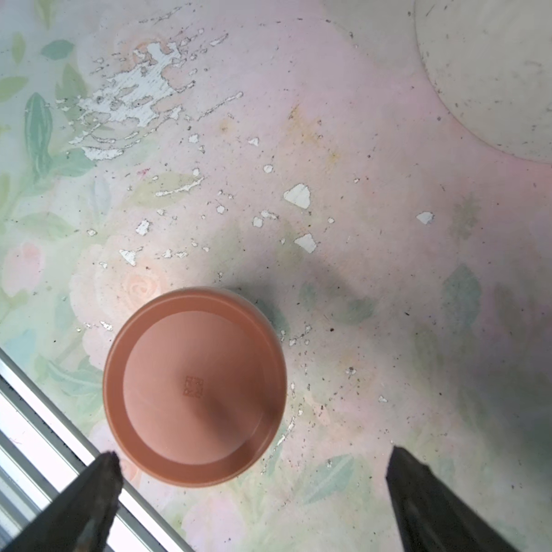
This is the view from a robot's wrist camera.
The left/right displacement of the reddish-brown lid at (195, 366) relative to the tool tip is 0.9 inches left.
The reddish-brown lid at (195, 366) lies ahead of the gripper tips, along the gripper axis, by 1.6 inches.
